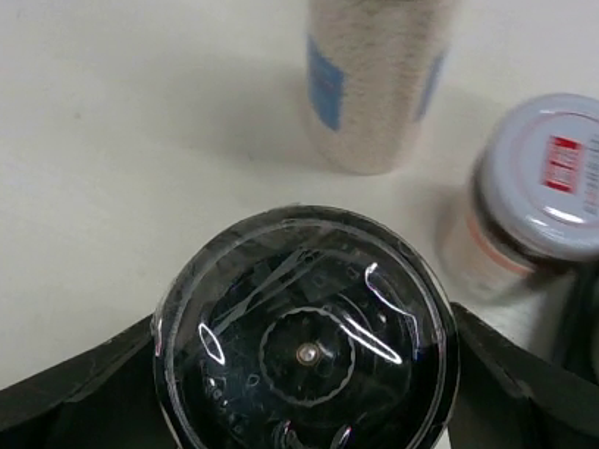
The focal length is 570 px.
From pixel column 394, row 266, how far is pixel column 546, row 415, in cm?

Approximately 5.2 centimetres.

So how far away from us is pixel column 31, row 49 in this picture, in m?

Approximately 0.338 metres.

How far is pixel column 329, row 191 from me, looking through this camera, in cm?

Approximately 30.2 centimetres.

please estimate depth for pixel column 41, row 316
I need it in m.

Approximately 0.284 metres.

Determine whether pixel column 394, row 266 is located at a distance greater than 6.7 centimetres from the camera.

Yes.

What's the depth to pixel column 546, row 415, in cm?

Approximately 7.2 centimetres.

